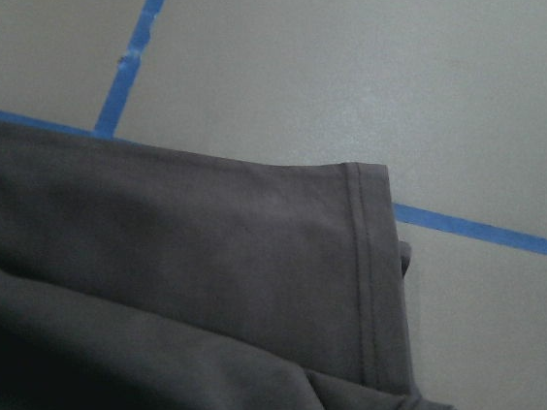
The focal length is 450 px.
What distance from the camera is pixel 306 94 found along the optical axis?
25.9cm

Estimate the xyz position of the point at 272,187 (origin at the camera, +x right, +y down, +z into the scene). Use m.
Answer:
(-0.001, -0.009, 0.222)

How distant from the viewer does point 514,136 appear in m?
0.278

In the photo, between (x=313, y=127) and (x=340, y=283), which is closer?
(x=340, y=283)

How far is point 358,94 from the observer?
267 millimetres

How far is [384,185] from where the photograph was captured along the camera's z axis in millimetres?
234

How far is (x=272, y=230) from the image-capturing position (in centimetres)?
21.1

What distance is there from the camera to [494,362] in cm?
20.7

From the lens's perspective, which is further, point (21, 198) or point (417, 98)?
point (417, 98)

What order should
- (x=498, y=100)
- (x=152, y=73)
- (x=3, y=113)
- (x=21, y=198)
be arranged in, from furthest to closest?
(x=498, y=100) > (x=152, y=73) > (x=3, y=113) > (x=21, y=198)

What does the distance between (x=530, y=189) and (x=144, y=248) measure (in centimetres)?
21.6

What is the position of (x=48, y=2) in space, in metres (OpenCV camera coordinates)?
(-0.128, -0.115, 0.253)

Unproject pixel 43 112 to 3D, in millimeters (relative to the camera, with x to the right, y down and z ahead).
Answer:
(-114, -45, 220)

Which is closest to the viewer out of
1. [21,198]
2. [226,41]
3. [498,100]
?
[21,198]

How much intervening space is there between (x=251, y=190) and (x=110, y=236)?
0.069 metres

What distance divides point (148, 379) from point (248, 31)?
0.204 m

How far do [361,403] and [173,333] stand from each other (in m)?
0.080

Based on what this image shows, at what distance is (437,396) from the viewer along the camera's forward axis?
0.194 m

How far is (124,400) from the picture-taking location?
16.5cm

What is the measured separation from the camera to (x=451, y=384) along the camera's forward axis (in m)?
0.198

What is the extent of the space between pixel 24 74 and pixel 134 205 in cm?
9.7

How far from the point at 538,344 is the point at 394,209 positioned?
9.3 cm

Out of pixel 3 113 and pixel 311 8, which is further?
pixel 311 8
